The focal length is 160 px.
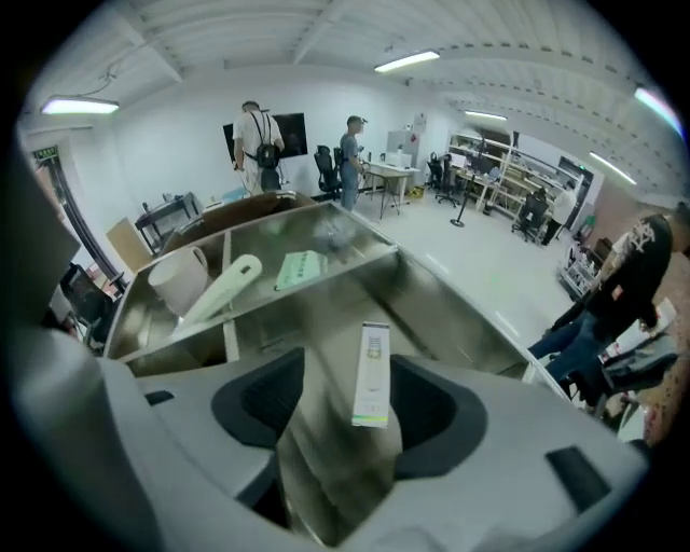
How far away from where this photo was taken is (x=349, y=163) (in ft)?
6.571

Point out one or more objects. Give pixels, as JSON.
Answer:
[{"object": "white cup", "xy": [183, 279]}]

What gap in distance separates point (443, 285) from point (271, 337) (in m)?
0.220

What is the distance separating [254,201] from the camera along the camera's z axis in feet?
1.665

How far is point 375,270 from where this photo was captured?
0.721 ft

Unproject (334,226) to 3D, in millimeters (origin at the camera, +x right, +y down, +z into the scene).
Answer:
(-24, -102, 364)

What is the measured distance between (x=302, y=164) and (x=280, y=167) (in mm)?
412

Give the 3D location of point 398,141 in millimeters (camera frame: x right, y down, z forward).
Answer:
(1140, -2776, 2821)

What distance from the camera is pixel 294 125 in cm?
202.0

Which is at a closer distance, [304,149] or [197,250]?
[197,250]

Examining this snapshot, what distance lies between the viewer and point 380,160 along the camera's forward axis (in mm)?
3193

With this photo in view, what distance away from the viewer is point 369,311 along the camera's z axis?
237 mm

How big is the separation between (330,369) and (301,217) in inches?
11.54

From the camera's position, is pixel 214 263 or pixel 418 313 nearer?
pixel 418 313

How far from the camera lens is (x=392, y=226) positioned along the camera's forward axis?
8.275 ft

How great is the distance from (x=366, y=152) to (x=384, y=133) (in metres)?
0.646

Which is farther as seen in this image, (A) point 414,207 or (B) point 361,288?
(A) point 414,207

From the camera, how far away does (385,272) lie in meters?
0.234
